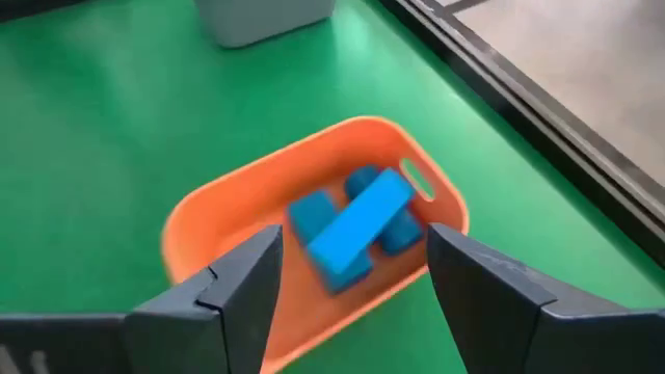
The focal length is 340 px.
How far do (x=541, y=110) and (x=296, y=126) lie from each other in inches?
8.13

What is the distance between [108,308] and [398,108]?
0.261m

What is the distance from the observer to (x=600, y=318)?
4.9 cm

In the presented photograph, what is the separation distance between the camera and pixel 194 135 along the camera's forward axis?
0.276m

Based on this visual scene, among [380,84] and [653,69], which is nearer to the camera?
[380,84]

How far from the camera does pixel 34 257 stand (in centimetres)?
22.2

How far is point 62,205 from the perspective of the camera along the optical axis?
241mm

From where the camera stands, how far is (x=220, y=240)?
8.74 inches

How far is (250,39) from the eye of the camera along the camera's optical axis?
326 mm

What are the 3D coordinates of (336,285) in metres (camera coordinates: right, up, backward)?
(0.003, -0.056, -0.191)

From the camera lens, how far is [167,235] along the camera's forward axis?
0.173 meters

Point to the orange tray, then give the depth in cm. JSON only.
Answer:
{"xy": [217, 224], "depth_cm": 21.2}

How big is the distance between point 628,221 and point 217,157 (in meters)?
0.312

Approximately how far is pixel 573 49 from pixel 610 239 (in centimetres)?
184.5

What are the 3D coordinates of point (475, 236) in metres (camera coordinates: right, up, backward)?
(0.104, -0.037, -0.241)

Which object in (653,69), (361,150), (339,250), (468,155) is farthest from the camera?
(653,69)

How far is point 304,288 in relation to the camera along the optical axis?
0.709 feet
